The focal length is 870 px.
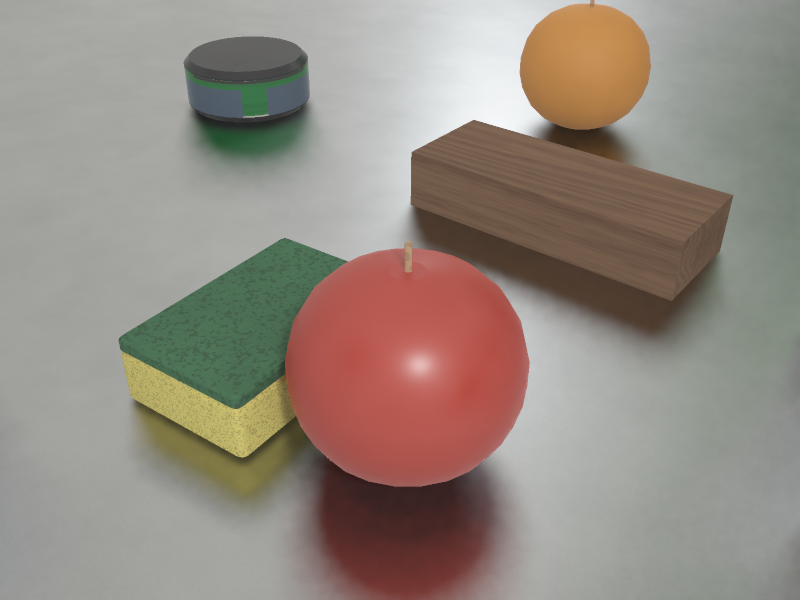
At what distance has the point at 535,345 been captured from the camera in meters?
0.379

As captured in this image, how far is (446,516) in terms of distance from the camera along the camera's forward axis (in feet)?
0.974

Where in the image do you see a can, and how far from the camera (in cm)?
[247, 78], 56.7 cm

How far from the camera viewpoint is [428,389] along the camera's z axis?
26.2 centimetres

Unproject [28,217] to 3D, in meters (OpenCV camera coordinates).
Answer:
(-0.202, -0.045, 0.474)

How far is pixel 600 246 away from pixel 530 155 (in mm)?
75

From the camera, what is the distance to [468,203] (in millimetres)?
461

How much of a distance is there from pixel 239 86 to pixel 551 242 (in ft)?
0.819

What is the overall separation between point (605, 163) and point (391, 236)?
11.9cm

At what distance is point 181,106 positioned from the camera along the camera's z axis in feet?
2.005

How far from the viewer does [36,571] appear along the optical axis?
27.7 centimetres

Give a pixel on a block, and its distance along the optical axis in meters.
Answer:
[572, 205], 0.420 meters

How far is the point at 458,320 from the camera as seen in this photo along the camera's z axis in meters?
0.269

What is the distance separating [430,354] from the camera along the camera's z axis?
0.263 m

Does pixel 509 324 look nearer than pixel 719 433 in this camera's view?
Yes

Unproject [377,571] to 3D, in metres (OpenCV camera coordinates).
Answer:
(-0.007, 0.087, 0.277)

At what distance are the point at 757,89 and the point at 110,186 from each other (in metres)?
0.464

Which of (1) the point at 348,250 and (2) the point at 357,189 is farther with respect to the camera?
(2) the point at 357,189

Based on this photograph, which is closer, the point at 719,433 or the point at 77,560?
the point at 77,560
